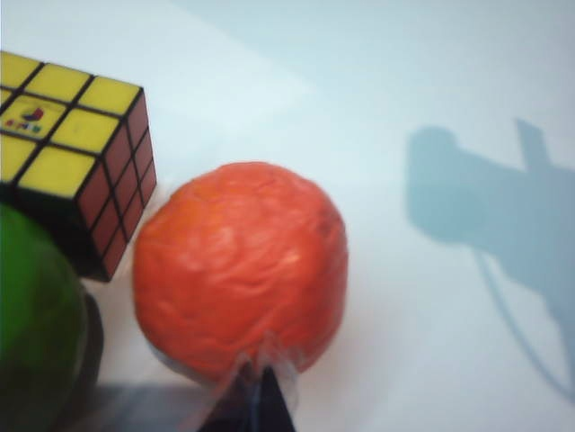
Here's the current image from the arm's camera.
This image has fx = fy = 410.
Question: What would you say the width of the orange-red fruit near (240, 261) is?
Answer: 0.066 meters

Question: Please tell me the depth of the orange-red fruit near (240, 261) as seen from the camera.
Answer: 0.111 meters

